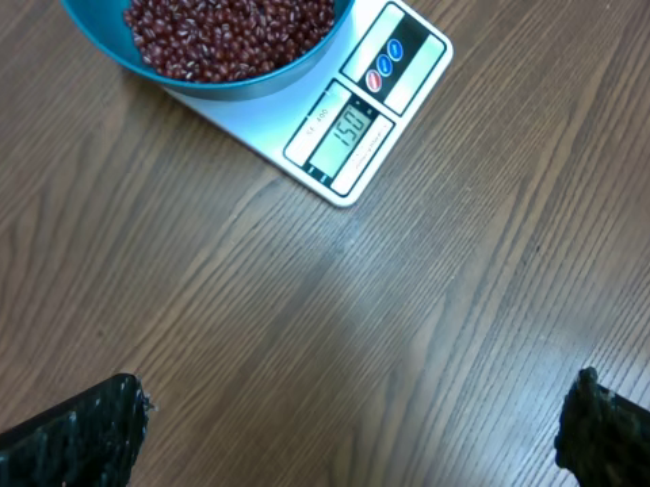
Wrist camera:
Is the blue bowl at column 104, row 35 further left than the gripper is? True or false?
true
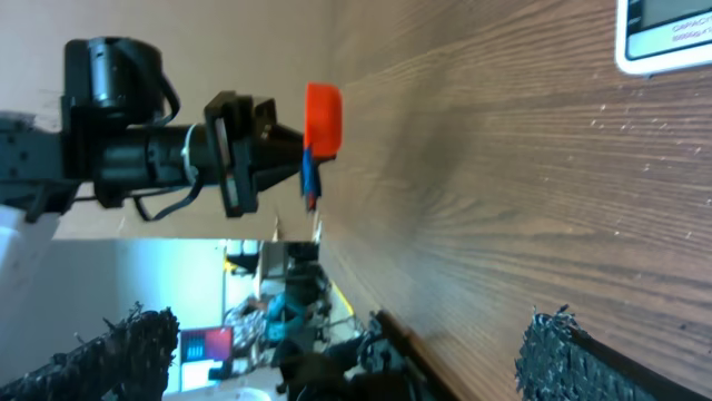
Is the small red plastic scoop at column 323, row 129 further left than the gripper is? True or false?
true
